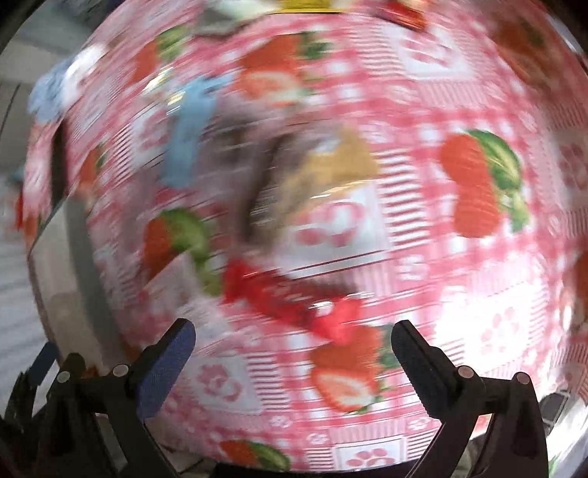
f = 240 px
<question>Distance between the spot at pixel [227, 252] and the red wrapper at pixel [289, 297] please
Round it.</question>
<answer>7 centimetres</answer>
